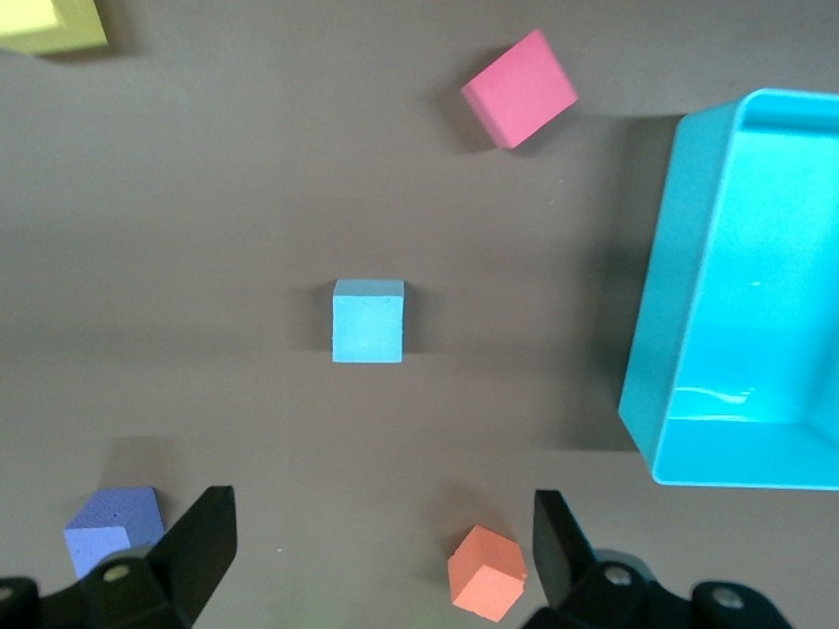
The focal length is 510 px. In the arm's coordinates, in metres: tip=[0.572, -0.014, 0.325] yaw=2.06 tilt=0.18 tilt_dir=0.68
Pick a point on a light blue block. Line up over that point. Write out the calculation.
Light blue block: at (369, 307)
Spot straight below the gripper: (394, 291)
Error right in the picture ≈ -0.022 m
Error up in the picture ≈ -0.011 m
Picture right, in the arm's axes = (cos(yaw), sin(yaw)) = (cos(2.06), sin(2.06)) = (-0.470, 0.883)
Picture up, in the arm's axes = (-sin(yaw), cos(yaw)) = (-0.883, -0.470)
Move = error right × picture right + error up × picture up = -0.022 × (-0.470, 0.883) + (-0.011) × (-0.883, -0.470) = (0.020, -0.014) m
Goal = tip + move = (0.572, -0.014) + (0.020, -0.014) = (0.592, -0.028) m
Length of the move = √(0.020² + (-0.014)²) = 0.024 m
Already lined up (within 0.02 m)? 0.024 ≥ 0.02, so no
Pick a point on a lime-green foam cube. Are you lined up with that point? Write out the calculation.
Lime-green foam cube: at (36, 26)
Spot straight below the gripper: (394, 291)
Error right in the picture ≈ -0.240 m
Error up in the picture ≈ 0.198 m
Picture right, in the arm's axes = (cos(yaw), sin(yaw)) = (cos(2.06), sin(2.06)) = (-0.470, 0.883)
Picture up, in the arm's axes = (-sin(yaw), cos(yaw)) = (-0.883, -0.470)
Move = error right × picture right + error up × picture up = -0.240 × (-0.470, 0.883) + 0.198 × (-0.883, -0.470) = (-0.062, -0.305) m
Goal = tip + move = (0.572, -0.014) + (-0.062, -0.305) = (0.510, -0.319) m
Length of the move = √((-0.062)² + (-0.305)²) = 0.311 m
Lined up (within 0.02 m)? 0.311 ≥ 0.02, so no
